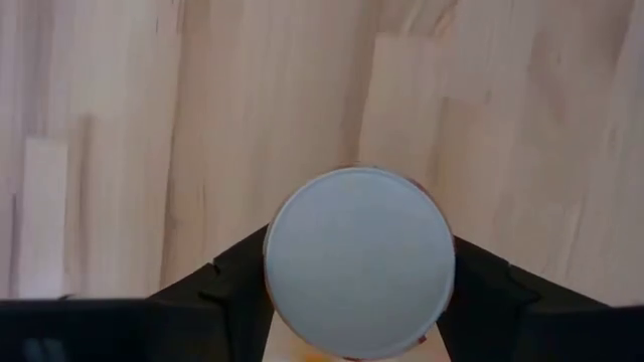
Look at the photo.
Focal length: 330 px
(1) Roughly how far is the spot at x=374, y=33 from the spot at x=615, y=98 in the actual scene? Round it.
Solution: 14 centimeters
(2) What's the distance to the spot at x=374, y=33 from the camera position? Round it.
Solution: 20 centimeters
(3) How far would I have to move to get from the spot at x=542, y=57 to the spot at x=447, y=23 in a straight line? Round it.
Solution: 6 centimeters
(4) does the spot at x=542, y=57 sit closer to the lens than the spot at x=147, y=176 does
Reply YES or NO.
Solution: YES
(5) What's the camera depth reading for the spot at x=13, y=252? Round it.
Solution: 26 centimeters
(6) does the spot at x=615, y=98 sit further than 8 centimeters away from the lens
Reply YES or NO.
Solution: YES
